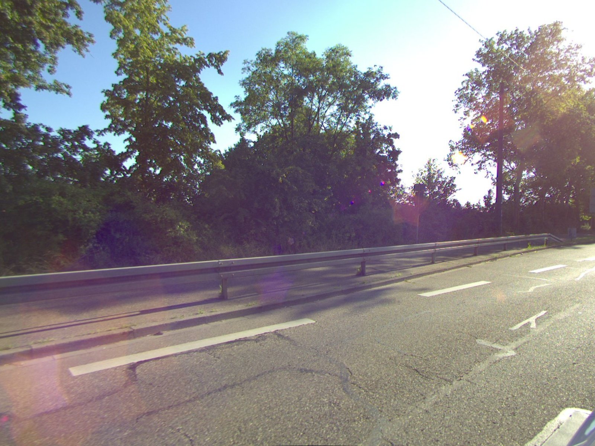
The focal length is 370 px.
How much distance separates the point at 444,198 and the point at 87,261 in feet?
59.6

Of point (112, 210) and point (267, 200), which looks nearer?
point (112, 210)

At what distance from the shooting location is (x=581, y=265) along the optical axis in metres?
11.9

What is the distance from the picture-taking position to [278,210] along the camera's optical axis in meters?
12.5

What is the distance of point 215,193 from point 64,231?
542cm

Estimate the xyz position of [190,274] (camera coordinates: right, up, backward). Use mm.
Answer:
(-1644, -773, -5804)

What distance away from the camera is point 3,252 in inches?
300

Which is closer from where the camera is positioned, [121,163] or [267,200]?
[267,200]

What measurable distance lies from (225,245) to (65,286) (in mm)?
6020

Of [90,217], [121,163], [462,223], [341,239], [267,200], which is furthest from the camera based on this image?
[462,223]

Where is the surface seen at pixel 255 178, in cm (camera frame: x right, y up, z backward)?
(-143, 149, -1283)

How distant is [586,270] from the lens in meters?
10.7

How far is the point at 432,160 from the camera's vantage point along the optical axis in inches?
1410

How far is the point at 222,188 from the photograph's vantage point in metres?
11.4

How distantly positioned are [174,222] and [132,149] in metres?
6.60

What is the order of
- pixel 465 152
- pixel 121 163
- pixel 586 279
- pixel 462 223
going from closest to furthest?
pixel 586 279
pixel 121 163
pixel 462 223
pixel 465 152

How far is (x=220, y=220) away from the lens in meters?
12.8

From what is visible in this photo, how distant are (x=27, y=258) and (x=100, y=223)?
59.4 inches

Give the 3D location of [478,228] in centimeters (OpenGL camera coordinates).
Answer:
(1196, -32, -2373)

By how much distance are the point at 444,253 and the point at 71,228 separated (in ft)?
40.8

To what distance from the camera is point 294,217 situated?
42.4ft

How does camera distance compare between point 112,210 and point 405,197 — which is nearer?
point 112,210

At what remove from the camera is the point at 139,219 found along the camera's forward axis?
9.35m
